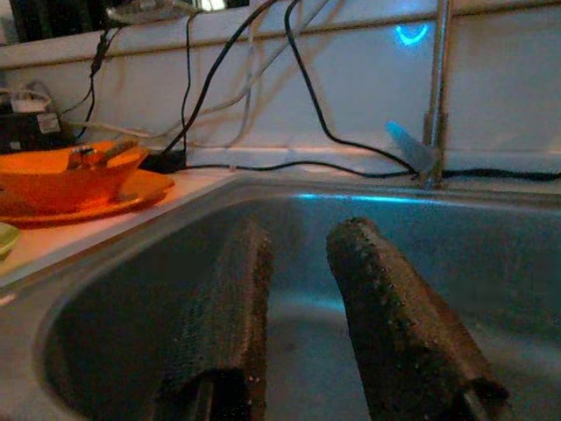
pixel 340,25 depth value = 44.3 cm
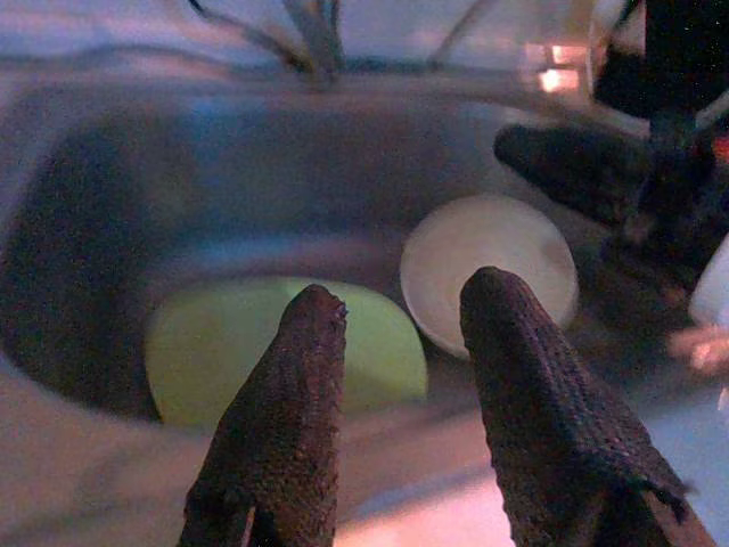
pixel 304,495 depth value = 6.0 cm
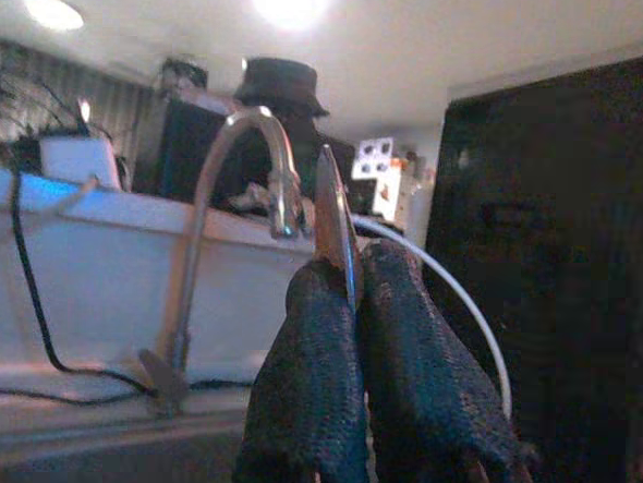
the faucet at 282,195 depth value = 35.1 cm
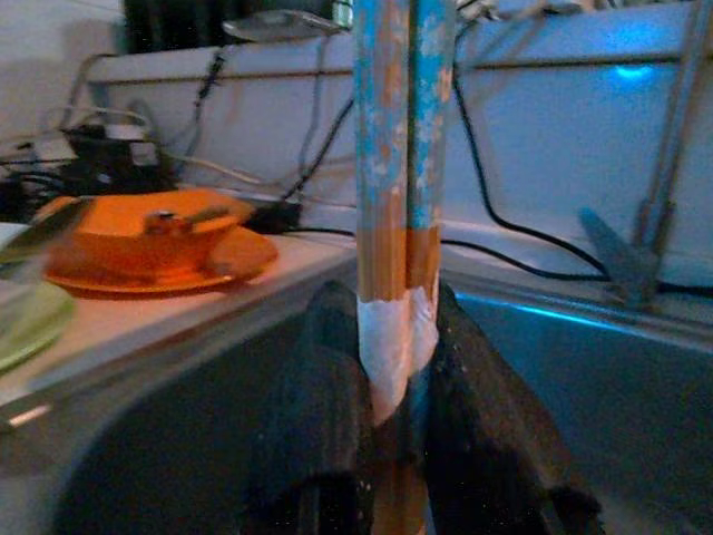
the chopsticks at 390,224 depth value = 6.6 cm
